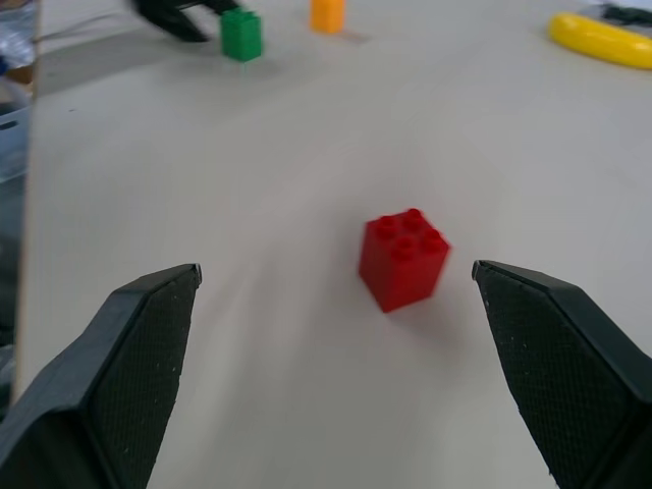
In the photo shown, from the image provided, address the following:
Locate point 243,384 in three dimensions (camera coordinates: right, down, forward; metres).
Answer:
(-0.033, 0.061, 0.174)

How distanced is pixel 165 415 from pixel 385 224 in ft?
0.464

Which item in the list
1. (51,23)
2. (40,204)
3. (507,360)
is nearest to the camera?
(507,360)

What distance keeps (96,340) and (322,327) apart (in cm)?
14.4

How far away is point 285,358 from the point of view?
7.30 inches

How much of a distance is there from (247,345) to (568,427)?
14.5cm

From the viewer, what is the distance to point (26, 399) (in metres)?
0.056

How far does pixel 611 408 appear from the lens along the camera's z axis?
58mm

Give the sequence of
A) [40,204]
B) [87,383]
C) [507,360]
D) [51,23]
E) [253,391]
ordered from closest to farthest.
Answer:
1. [87,383]
2. [507,360]
3. [253,391]
4. [40,204]
5. [51,23]

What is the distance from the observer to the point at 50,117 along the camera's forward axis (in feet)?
1.091

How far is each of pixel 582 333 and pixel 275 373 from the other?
0.452 ft

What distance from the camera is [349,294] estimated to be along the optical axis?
8.43 inches

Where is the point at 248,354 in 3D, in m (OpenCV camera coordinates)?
(-0.033, 0.051, 0.185)

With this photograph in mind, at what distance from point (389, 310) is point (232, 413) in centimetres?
9.0

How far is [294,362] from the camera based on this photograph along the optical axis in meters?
0.184

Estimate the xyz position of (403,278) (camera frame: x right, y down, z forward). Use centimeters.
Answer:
(3.9, 1.6, 18.9)

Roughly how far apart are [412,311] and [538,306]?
0.442ft

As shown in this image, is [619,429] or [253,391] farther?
[253,391]

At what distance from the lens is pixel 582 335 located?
0.211 feet

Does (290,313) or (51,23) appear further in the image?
(51,23)

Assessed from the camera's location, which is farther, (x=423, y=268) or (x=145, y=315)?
(x=423, y=268)

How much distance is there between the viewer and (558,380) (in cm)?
6.9

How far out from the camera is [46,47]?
43.0 centimetres
